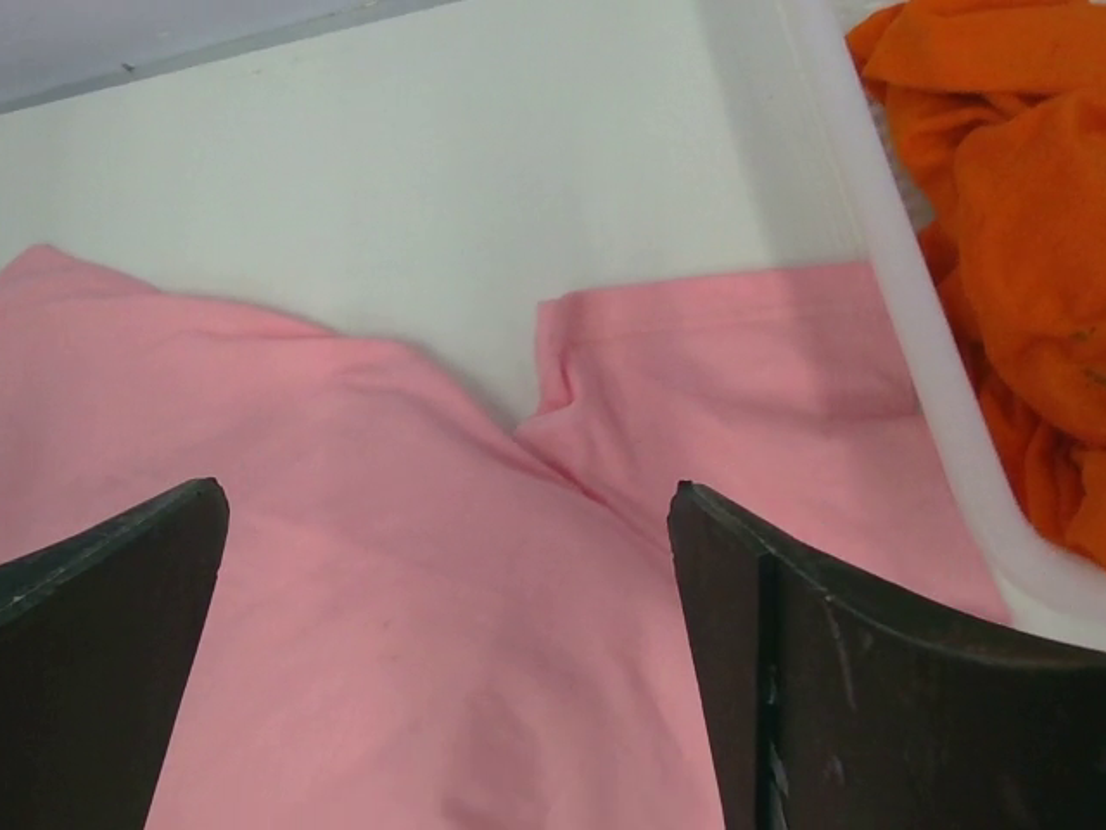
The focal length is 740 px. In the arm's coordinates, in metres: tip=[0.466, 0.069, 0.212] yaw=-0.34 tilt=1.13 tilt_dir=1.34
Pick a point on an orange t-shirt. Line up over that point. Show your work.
Orange t-shirt: at (1074, 225)
Spot straight below the gripper: (560, 549)
Error right in the picture ≈ 0.184 m
Error up in the picture ≈ 0.098 m
Picture right, in the arm's axes = (cos(yaw), sin(yaw)) = (cos(-0.34), sin(-0.34)) = (0.943, -0.333)
Picture up, in the arm's axes = (-sin(yaw), cos(yaw)) = (0.333, 0.943)
Move = error right × picture right + error up × picture up = 0.184 × (0.943, -0.333) + 0.098 × (0.333, 0.943) = (0.206, 0.031) m
New position = tip + move = (0.466, 0.069) + (0.206, 0.031) = (0.672, 0.100) m
Distance to move = √(0.206² + 0.031²) = 0.208 m
Lined up to begin with (within 0.02 m)? 0.208 ≥ 0.02, so no
